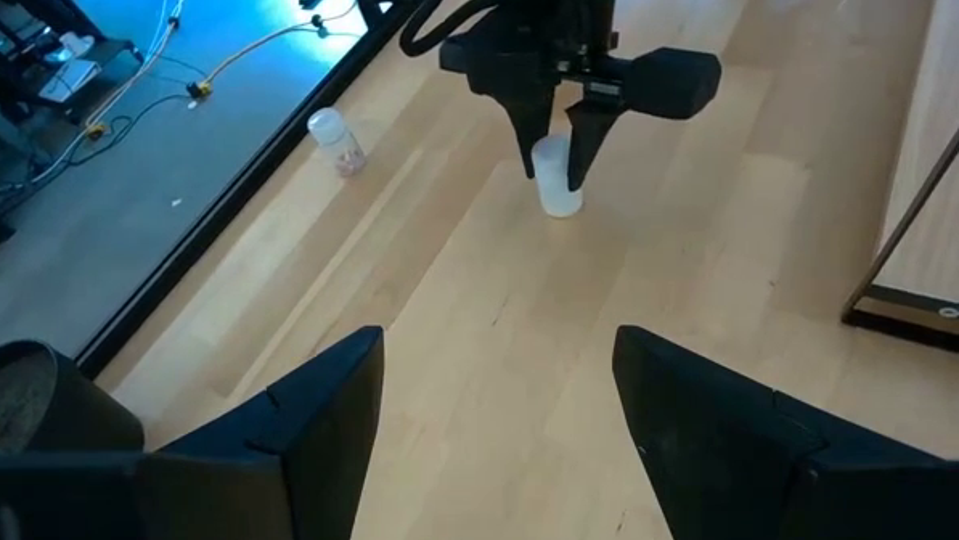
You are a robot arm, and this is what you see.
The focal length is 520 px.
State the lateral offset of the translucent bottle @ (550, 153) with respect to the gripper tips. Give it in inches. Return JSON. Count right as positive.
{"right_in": 2.5}

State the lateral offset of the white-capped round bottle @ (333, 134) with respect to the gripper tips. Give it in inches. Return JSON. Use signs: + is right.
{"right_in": -4.8}

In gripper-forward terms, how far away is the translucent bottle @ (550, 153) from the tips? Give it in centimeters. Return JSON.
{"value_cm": 29.1}

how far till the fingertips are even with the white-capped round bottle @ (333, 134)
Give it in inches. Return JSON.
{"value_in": 16.0}

